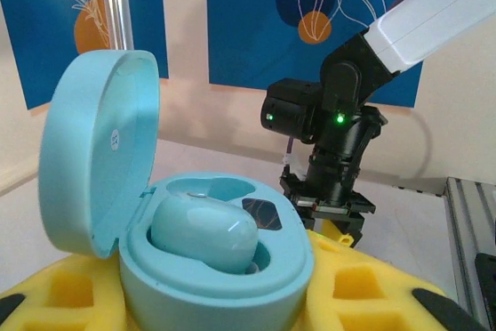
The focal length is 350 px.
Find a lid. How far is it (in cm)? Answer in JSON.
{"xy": [119, 93], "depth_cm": 8.0}
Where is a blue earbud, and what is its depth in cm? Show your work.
Location: (200, 227)
Endpoints: (155, 214), (256, 247)
Apparent size = sqrt((256 - 155)^2 + (247 - 214)^2) = 106 px
Actual size: about 2.1 cm
Distance from the camera = focal length * actual size / apparent size = 350 * 2.1 / 106 = 6.9 cm
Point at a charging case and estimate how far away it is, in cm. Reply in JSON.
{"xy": [100, 202], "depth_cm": 7.6}
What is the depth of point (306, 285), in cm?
6.4
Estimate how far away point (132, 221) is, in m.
0.078
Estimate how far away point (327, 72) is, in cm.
37.0
